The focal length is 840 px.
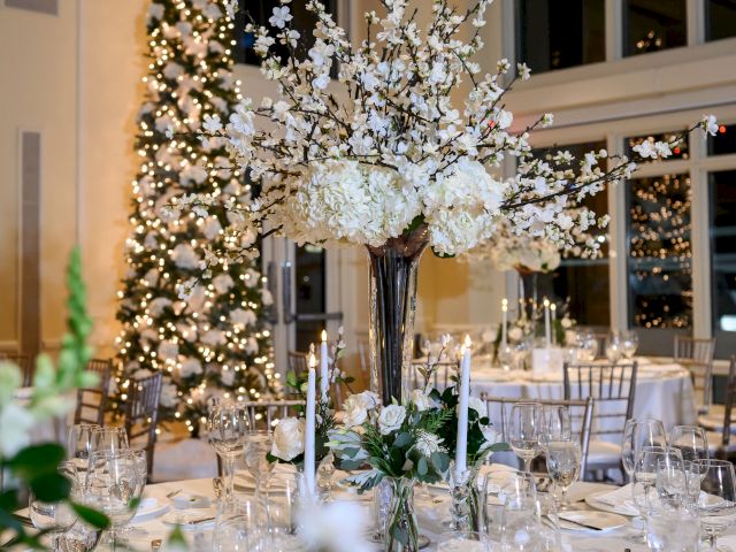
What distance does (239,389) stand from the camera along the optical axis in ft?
21.3

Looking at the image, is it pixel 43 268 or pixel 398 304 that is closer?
pixel 398 304

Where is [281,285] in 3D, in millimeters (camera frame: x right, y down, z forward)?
(-872, 98, 8414)

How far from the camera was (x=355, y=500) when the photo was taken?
2.15 metres

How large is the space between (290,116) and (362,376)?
19.2 feet

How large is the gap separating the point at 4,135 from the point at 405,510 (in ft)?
20.5

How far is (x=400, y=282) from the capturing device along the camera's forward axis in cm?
206

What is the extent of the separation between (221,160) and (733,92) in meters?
5.60

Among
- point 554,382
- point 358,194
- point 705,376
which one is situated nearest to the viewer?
point 358,194

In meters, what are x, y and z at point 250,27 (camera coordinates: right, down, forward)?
(-0.30, -0.64, 2.15)

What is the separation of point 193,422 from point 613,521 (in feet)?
15.5

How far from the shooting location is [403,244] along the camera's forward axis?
2051mm

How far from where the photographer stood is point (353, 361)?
8.59 meters

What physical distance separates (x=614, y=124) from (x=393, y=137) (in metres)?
6.06

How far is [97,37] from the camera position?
7199 millimetres

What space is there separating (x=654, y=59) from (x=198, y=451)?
5000mm

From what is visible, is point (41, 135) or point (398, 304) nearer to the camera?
point (398, 304)

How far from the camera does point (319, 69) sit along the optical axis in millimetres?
1959

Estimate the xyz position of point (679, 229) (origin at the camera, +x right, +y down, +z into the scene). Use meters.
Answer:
(2.70, -0.40, 7.27)

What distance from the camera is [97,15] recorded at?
23.6ft

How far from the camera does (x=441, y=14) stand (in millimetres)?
1983

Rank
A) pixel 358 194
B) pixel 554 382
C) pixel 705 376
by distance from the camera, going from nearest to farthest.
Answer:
pixel 358 194 < pixel 554 382 < pixel 705 376

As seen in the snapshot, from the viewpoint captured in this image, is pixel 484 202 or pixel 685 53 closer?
pixel 484 202
